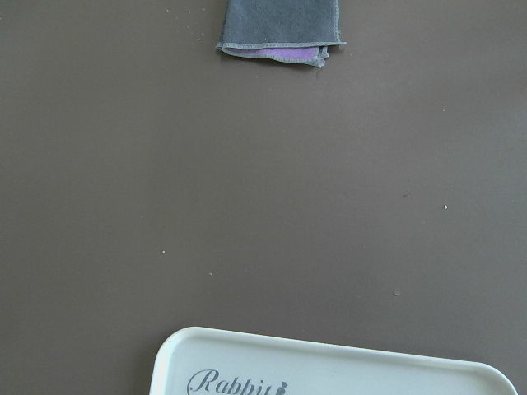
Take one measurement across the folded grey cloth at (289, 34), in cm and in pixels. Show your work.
Real size ≈ 13.2 cm
Opposite edges: (220, 34), (340, 34)
Apparent size = 340 - 220 = 120 px
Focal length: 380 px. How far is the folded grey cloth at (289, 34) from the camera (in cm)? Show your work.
Depth = focal length × real size / apparent size = 380 × 13.2 / 120 = 41.8 cm
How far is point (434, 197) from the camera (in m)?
0.37
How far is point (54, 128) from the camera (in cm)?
41.7
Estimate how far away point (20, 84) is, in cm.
43.5
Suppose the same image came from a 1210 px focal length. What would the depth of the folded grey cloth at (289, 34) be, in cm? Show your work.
Depth = focal length × real size / apparent size = 1210 × 13.2 / 120 = 133.1 cm
